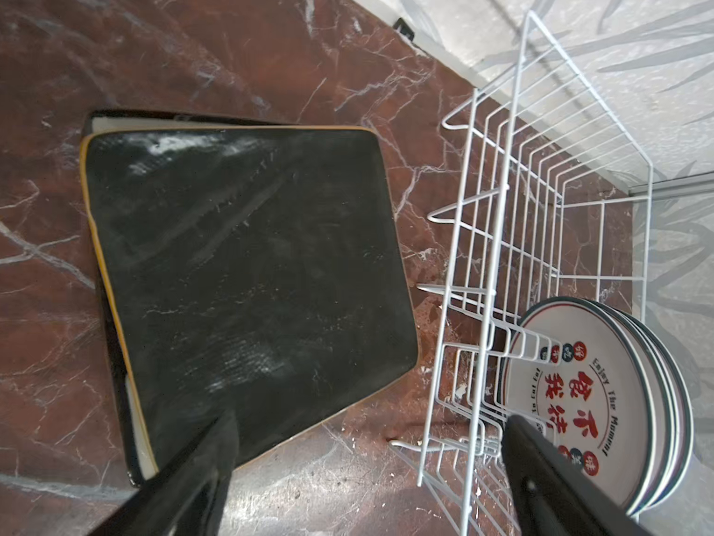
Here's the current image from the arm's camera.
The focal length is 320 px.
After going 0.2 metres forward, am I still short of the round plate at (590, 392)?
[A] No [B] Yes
[A]
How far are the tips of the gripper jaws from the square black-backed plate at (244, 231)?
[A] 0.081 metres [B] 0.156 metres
[B]
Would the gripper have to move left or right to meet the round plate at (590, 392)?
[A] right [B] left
[A]
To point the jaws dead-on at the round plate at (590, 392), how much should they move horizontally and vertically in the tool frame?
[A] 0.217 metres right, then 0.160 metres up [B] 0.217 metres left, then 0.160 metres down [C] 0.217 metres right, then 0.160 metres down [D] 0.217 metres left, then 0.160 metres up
[C]
